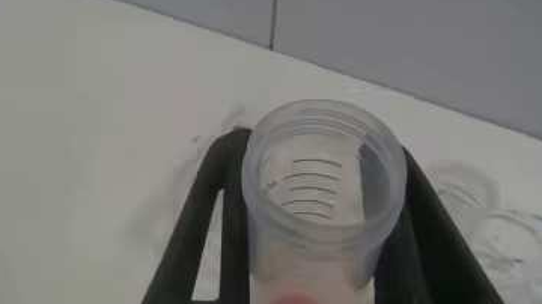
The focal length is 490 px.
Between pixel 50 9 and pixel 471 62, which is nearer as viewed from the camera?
pixel 471 62

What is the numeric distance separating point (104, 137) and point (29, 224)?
95mm

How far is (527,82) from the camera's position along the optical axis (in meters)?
0.40

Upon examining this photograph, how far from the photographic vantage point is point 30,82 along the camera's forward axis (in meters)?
0.43

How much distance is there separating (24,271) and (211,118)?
0.19 m

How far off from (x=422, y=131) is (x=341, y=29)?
0.12 meters

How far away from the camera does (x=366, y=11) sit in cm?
43.2

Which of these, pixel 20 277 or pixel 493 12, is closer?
pixel 20 277

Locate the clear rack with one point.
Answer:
[511,249]

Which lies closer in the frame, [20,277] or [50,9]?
[20,277]

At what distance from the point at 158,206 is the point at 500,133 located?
297mm

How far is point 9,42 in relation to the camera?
18.75 inches

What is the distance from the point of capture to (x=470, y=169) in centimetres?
39.1

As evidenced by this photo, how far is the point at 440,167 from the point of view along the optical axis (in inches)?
15.36

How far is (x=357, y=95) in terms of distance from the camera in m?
0.45

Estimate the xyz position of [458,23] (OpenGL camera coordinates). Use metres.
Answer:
(0.153, 0.105, -0.404)

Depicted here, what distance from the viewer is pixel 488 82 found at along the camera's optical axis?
41.9 cm

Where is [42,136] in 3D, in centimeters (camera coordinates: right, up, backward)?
(-18.0, 1.2, -38.3)
